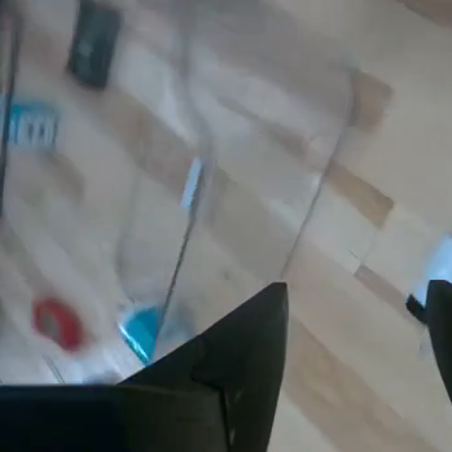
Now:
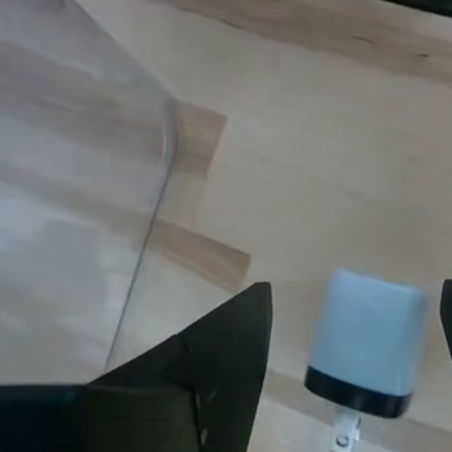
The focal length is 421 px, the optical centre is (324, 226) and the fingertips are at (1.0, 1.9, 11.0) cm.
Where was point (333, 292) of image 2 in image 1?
[439, 253]
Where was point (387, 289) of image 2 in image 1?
out of view
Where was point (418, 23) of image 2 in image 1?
out of view
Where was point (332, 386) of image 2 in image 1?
[423, 313]
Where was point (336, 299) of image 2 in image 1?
[440, 259]
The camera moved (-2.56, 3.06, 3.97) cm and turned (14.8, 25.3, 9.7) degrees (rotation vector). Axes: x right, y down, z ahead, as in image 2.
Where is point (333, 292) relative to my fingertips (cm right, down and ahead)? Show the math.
In image 1: (439, 253)
Lens distortion: small
With the camera's turn undone = (439, 253) rotated by (-14.8, -25.3, -9.7) degrees = (263, 361)
Parallax in x = 263 - 333 = -70 px
Pixels from centre = 263 - 324 = -61 px
Depth = (focal length * move right - pixels from centre * move ahead) / parallax = (421 * (-2.56) - (-61) * 3.97) / (-70) = (-1077.76 - (-242.17)) / (-70) = -835.59 / (-70) = 11.9 cm
Right of the camera = (x - centre x) * depth / focal length = (333 - 324) * 11.9 / 421 = 0.3 cm
Down from the camera = (y - centre y) * depth / focal length = (292 - 226) * 11.9 / 421 = 1.9 cm
From the fingertips = (right, down, depth) - fingertips = (0.3, 1.9, 11.9) - (1.0, 1.9, 11.0) = (-0.7, 0.0, 0.9) cm
Would the fingertips close on that exact spot? maybe
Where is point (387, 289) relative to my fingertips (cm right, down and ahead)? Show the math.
In image 1: out of view, so can't triangulate
Depth ~ 11.2 cm
Right of the camera = (x - centre x) * depth / focal length = (387 - 324) * 11.2 / 421 = 1.7 cm
Down from the camera = (y - centre y) * depth / focal length = (289 - 226) * 11.2 / 421 = 1.7 cm
From the fingertips = (right, down, depth) - fingertips = (1.7, 1.7, 11.2) - (1.0, 1.9, 11.0) = (0.7, -0.2, 0.2) cm
Would the fingertips close on that exact spot? yes
